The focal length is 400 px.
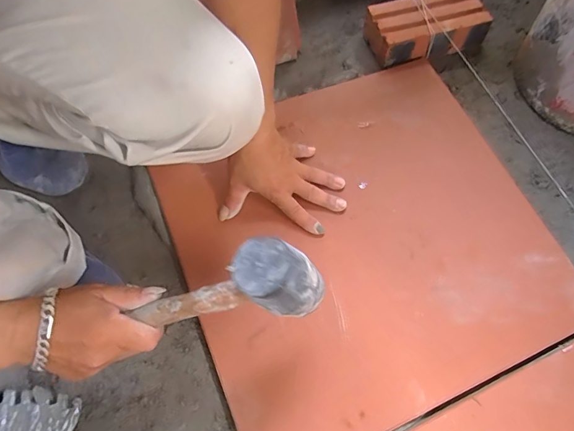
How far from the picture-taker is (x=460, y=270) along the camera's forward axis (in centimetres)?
51.4

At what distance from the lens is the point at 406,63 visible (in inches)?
27.24

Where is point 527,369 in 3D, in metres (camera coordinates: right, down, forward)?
(0.300, 0.191, 0.450)

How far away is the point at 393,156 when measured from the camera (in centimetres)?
61.3

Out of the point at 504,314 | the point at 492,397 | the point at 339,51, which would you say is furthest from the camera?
the point at 339,51

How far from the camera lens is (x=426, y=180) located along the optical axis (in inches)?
23.41

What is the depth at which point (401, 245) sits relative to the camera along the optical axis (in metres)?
0.540

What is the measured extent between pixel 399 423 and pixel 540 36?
0.624 m

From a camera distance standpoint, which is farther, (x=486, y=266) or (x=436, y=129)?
(x=436, y=129)

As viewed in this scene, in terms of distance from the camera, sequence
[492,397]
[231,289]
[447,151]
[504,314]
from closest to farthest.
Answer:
1. [231,289]
2. [492,397]
3. [504,314]
4. [447,151]

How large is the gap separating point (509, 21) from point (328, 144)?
19.16 inches

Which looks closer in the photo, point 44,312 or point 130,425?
point 44,312

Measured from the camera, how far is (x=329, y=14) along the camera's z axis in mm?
768

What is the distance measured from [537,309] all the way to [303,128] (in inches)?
16.75

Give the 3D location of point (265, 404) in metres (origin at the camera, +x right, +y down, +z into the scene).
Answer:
(-0.024, 0.222, 0.451)

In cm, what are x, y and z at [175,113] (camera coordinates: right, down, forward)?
(-8.9, -8.2, 34.3)

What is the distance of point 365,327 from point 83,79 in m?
0.386

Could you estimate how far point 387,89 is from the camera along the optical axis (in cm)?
66.6

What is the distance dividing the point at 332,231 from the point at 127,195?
30.5 cm

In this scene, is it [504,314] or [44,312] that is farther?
[504,314]

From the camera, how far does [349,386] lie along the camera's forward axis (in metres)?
0.454

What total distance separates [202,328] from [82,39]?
32.2cm

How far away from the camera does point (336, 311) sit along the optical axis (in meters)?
0.496
